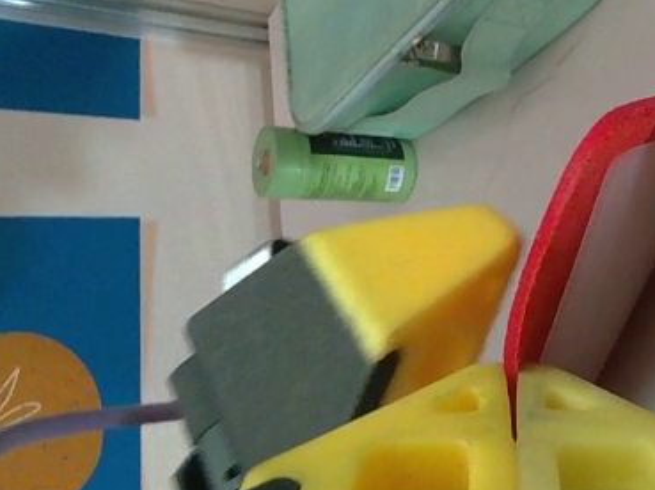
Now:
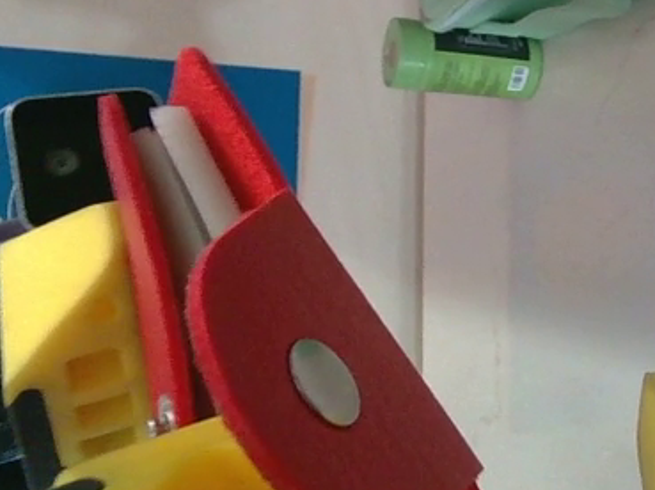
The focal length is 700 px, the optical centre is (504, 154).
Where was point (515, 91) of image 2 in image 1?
[393, 191]
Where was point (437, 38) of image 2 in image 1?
[312, 141]
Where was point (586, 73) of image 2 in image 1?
[466, 160]
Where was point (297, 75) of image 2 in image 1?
[136, 222]
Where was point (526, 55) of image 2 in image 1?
[400, 155]
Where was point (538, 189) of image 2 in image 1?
hidden
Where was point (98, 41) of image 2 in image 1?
out of view
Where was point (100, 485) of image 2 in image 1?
on the gripper
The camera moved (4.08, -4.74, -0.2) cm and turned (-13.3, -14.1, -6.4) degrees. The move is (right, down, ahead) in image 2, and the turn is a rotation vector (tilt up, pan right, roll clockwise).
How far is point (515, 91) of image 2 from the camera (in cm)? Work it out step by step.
In image 1: (393, 191)
Lens distortion: small
Without the rotation = (393, 191) rotated by (13.3, 14.1, 6.4) degrees = (572, 24)
Shift in y = 24 - 91 = -67 px
Pixels from centre = 24 - 154 = -130 px
Depth = (focal length · move down - pixels from centre · move ahead) / shift = (700 · (-4.74) - (-130) · (-0.2)) / (-67) = (-3318 - 26) / (-67) = -3344 / (-67) = 49.9 cm
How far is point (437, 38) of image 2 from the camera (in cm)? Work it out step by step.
In image 1: (312, 141)
Lens distortion: small
Without the rotation = (312, 141) rotated by (13.3, 14.1, 6.4) degrees = (498, -34)
Shift in y = -34 - 38 = -72 px
Pixels from centre = -34 - 154 = -188 px
Depth = (focal length · move down - pixels from centre · move ahead) / shift = (700 · (-4.74) - (-188) · (-0.2)) / (-72) = (-3318 - 37.6) / (-72) = -3355.6 / (-72) = 46.6 cm
